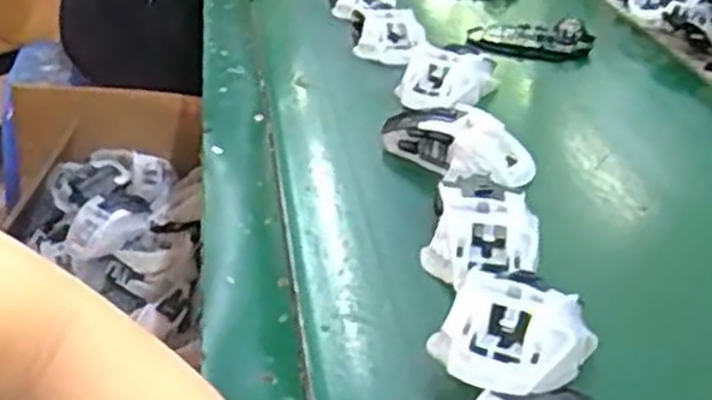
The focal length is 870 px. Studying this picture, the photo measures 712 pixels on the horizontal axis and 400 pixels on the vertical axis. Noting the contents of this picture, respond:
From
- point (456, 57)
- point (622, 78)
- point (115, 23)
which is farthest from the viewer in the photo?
point (115, 23)

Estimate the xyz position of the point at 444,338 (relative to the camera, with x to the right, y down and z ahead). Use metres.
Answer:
(0.042, 0.066, 0.420)

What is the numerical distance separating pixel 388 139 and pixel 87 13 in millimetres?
1040

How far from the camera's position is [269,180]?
0.613 m

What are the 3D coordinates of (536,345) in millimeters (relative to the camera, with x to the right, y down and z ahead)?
(82, 67, 407)

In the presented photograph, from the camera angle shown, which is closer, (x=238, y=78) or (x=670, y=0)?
(x=238, y=78)

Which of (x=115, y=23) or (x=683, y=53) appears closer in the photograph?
(x=683, y=53)

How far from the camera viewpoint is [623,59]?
856 mm

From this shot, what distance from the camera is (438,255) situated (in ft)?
1.704

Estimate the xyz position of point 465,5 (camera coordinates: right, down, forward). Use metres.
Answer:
(0.122, -0.219, 0.987)

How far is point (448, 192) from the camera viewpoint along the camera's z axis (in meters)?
0.541

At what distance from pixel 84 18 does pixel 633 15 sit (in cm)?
99.3

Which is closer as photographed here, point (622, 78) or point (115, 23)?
point (622, 78)

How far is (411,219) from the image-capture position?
575 mm

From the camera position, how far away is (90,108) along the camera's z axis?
4.003ft

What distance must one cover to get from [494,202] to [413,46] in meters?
0.310

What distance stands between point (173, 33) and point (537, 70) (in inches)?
30.24

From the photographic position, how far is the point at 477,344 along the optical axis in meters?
0.415

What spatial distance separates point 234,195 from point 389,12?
1.069ft

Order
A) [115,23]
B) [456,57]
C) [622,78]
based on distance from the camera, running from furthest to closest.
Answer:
[115,23] > [622,78] > [456,57]

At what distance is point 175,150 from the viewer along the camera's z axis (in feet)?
3.860

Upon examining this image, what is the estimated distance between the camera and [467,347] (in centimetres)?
41.0

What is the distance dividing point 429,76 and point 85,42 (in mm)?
989
